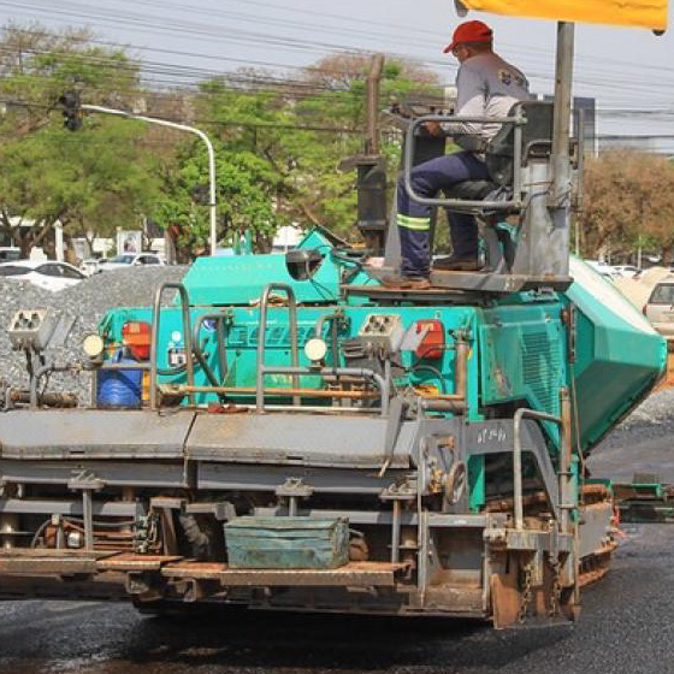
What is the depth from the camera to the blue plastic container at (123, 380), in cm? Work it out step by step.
Edges: (121, 348), (121, 408)
True size across the view ≈ 29.0 cm
Apparent size = 408 - 348 = 60 px
Focal length ≈ 1750 px
Distance from the camera = focal length * true size / apparent size = 1750 * 29.0 / 60 = 845.8 cm
